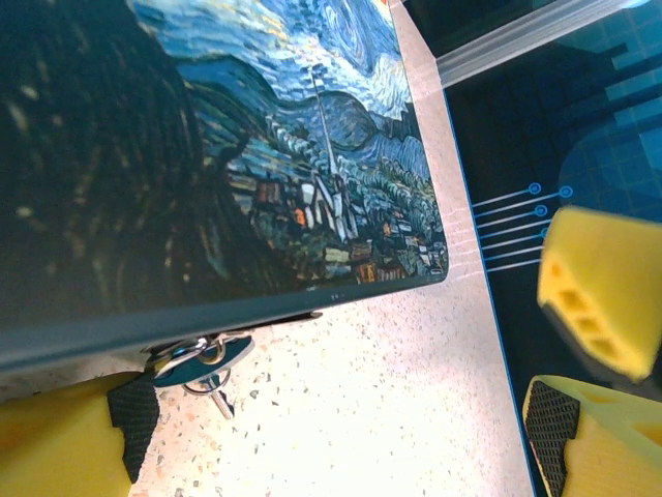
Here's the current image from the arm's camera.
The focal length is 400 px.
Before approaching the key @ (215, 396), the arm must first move 1.6 inches left and 1.2 inches down.
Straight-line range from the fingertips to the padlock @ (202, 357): 1.8 inches.
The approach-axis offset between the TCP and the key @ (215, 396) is 1.1 inches.
